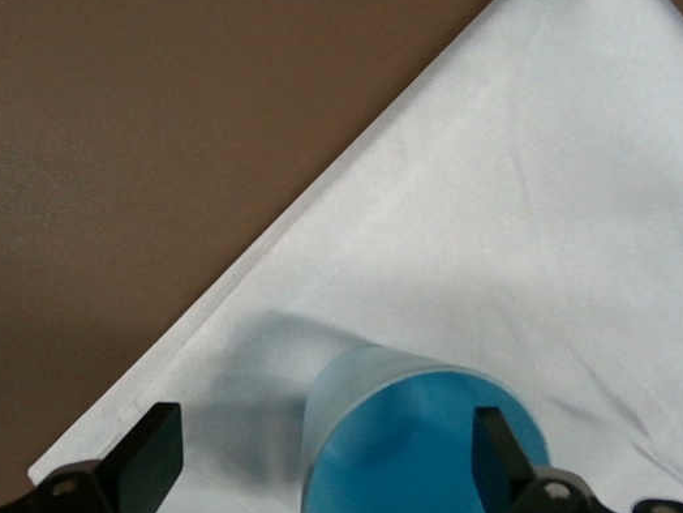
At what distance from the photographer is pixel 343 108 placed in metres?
0.224

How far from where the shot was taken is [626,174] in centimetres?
24.7

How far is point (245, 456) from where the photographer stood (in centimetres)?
21.5

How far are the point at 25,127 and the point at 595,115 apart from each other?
0.837 ft

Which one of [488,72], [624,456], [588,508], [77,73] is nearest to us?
[588,508]

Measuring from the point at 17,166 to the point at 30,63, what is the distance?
1.64 inches

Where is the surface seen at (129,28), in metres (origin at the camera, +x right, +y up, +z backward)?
(-0.088, 0.094, -0.208)

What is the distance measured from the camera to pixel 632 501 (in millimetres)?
252

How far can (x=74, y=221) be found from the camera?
206 millimetres

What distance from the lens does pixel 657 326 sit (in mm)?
253

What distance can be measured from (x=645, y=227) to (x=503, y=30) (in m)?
0.123

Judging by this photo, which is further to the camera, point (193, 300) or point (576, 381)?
point (576, 381)

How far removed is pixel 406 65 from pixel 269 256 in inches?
4.23

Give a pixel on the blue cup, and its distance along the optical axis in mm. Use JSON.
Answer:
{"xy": [415, 462], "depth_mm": 213}

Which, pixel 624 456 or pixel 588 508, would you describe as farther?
pixel 624 456

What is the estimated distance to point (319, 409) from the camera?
0.634ft

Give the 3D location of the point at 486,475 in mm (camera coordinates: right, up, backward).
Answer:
(38, -58, -133)

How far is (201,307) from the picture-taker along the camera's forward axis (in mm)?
213
